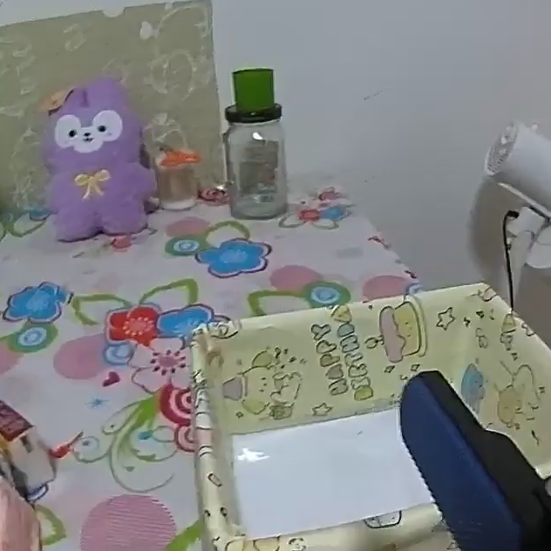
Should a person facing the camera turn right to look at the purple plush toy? Yes
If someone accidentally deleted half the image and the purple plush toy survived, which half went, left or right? Right
